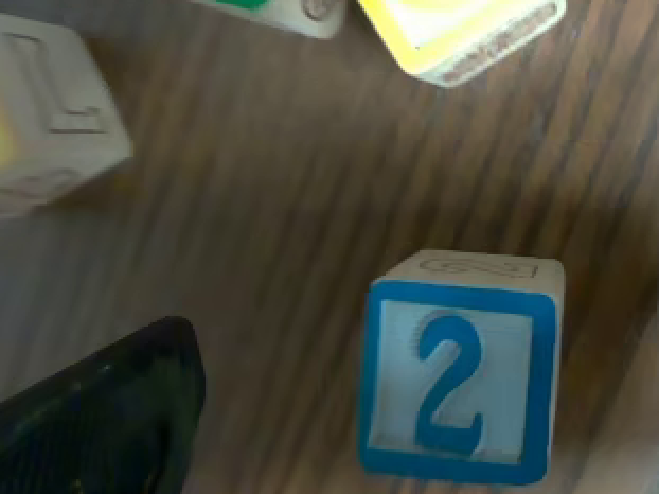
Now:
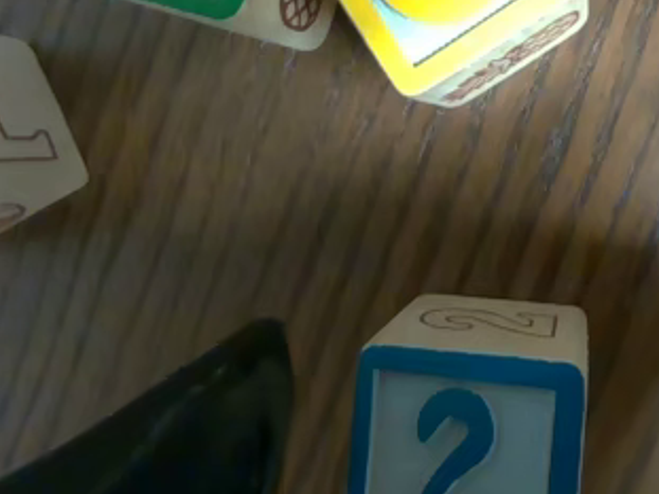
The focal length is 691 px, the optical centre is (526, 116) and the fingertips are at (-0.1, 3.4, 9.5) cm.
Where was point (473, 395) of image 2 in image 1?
[464, 321]
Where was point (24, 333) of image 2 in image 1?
[76, 285]
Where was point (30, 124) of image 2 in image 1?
[84, 101]
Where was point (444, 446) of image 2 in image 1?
[441, 364]
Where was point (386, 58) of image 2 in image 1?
[393, 43]
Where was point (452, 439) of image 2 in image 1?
[447, 358]
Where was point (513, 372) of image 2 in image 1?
[498, 301]
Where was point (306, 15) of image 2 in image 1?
[323, 8]
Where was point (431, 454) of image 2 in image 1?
[430, 371]
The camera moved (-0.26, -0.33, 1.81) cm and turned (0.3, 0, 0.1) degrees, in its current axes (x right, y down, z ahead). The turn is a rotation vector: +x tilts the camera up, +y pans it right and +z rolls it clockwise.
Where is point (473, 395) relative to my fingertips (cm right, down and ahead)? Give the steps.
Match in image 1: (464, 321)
Lens distortion: small
Without the rotation = (464, 321) rotated by (-0.3, 0, -0.1) degrees = (464, 325)
Shift in y = 325 − 395 = -70 px
Pixels from centre = 325 − 116 = 209 px
Depth = (focal length × move down − pixels from centre × move ahead) / shift = (691 × (-0.33) − 209 × 1.81) / (-70) = (-228.03 − 378.29) / (-70) = -606.32 / (-70) = 8.7 cm
Right of the camera = (x − centre x) × depth / focal length = (473 − 526) × 8.7 / 691 = -0.7 cm
Down from the camera = (y − centre y) × depth / focal length = (395 − 116) × 8.7 / 691 = 3.5 cm
Offset = (right, down, depth) − fingertips = (-0.7, 3.5, 8.7) − (-0.1, 3.4, 9.5) = (-0.6, 0.1, -0.8) cm
Between the fingers? yes
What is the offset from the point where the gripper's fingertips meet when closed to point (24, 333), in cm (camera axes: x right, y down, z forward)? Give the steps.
Match in image 1: (76, 285)
Lens distortion: small
Without the rotation = (76, 285) rotated by (-0.3, 0, -0.1) degrees = (76, 290)
Shift in x = 76 − 24 = 52 px
Pixels from centre = 76 − 526 = -450 px
Depth = (focal length × move right − pixels from centre × move ahead) / shift = (691 × (-0.26) − (-450) × 1.81) / 52 = (-179.66 − (-814.5)) / 52 = 634.84 / 52 = 12.2 cm
Right of the camera ≈ -9.0 cm
Down from the camera ≈ 3.9 cm
Offset = (right, down, depth) − fingertips = (-9.0, 3.9, 12.2) − (-0.1, 3.4, 9.5) = (-8.9, 0.5, 2.7) cm
Between the fingers? no
